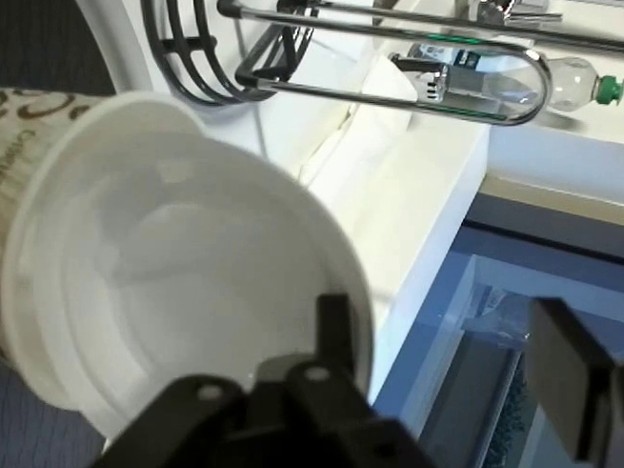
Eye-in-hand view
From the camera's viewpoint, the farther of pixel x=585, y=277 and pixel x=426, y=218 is pixel x=585, y=277.
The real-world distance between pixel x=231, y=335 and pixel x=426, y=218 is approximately 20.0 inches.
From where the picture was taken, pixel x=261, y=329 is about 7.1 inches away.
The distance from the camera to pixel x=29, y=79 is 11.6 inches.
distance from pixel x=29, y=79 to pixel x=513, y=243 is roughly 27.5 inches
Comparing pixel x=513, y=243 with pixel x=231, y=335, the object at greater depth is pixel x=513, y=243.
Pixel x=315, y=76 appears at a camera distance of 22.9 inches.
